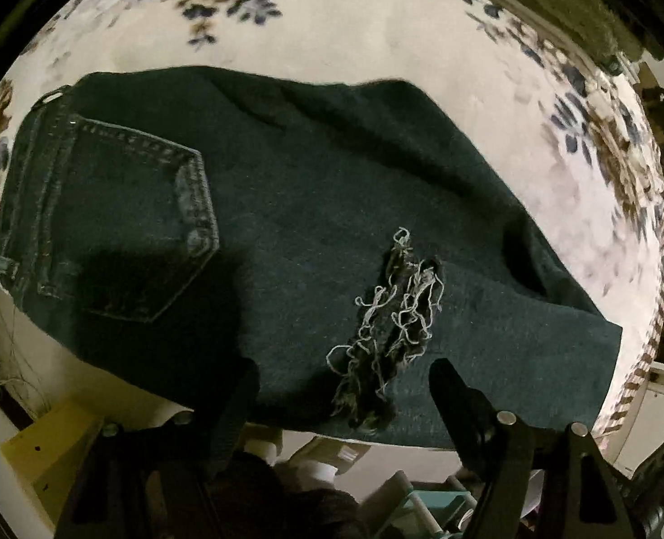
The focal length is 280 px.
> Is the point at [495, 159] or is the back pocket at [127, 214] the farther one from the camera?
Of the point at [495, 159] and the back pocket at [127, 214], the one farther from the camera is the point at [495, 159].
> Which has more distance from the camera: the point at [197, 108] or the point at [440, 481]?
Of the pair the point at [440, 481] and the point at [197, 108], the one farther out is the point at [440, 481].
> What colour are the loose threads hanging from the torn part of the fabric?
The loose threads are off-white.
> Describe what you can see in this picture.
A folded pair of dark jeans with a back pocket and a frayed tear lies on a pale surface covered in a floral pattern. Two black gripper fingers reach in from the bottom edge. Below the surface there is a yellow object on the left and some clutter on the right.
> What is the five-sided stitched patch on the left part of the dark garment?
It is a back pocket.
> The point at [353, 361] — depth? In centimetres, please.
In camera coordinates, the point at [353, 361] has a depth of 12.9 centimeters.
